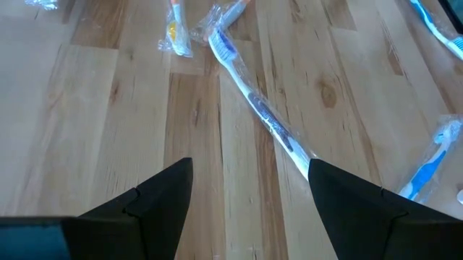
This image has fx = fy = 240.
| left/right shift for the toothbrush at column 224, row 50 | left 2 centimetres |
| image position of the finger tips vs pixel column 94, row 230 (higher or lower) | higher |
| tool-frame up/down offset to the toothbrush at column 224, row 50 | up 5 centimetres |
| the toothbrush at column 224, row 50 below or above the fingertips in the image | above |
